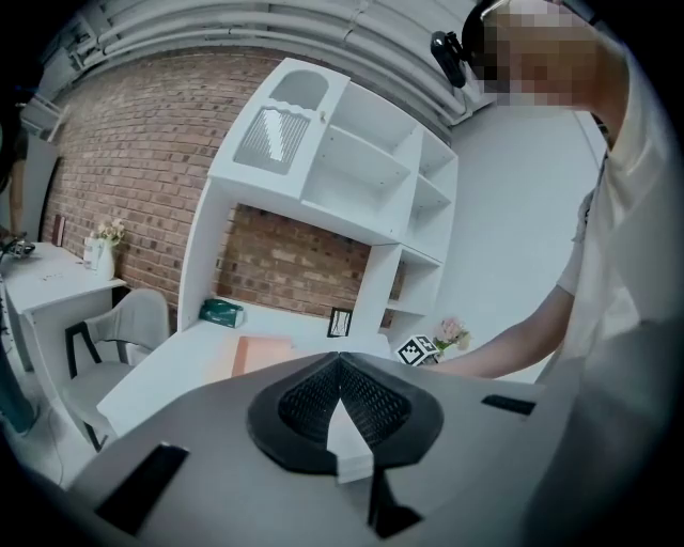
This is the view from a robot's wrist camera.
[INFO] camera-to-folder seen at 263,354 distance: 48 centimeters
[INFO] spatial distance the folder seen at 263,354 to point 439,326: 60 centimeters
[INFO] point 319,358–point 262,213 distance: 79 centimeters
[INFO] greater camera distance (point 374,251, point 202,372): Point 374,251
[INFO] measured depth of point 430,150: 71 centimeters
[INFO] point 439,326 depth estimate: 48 centimeters
